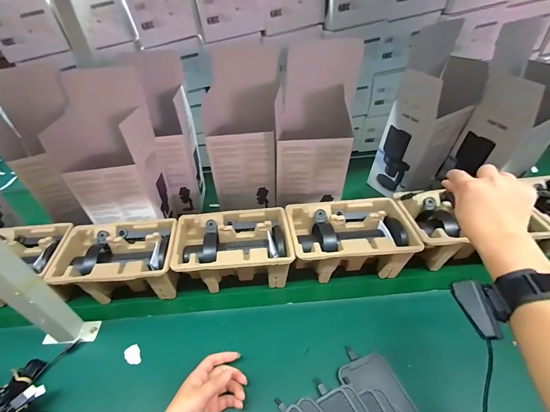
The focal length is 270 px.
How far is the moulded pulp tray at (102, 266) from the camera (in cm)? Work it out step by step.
Opposite edges: (47, 283), (177, 273)
Actual span ~ 27.3 cm
Apparent span = sqrt((177 - 47)**2 + (283 - 273)**2) = 130 px
Depth = focal length * actual span / apparent span = 270 * 27.3 / 130 = 56.7 cm
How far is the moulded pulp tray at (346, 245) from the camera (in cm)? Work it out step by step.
Opposite edges: (294, 252), (422, 241)
Actual span ~ 26.6 cm
Apparent span = sqrt((422 - 294)**2 + (252 - 241)**2) = 128 px
Depth = focal length * actual span / apparent span = 270 * 26.6 / 128 = 56.1 cm
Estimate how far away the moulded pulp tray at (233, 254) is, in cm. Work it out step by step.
Opposite edges: (171, 258), (294, 248)
Actual span ~ 25.7 cm
Apparent span = sqrt((294 - 171)**2 + (258 - 248)**2) = 123 px
Depth = focal length * actual span / apparent span = 270 * 25.7 / 123 = 56.4 cm
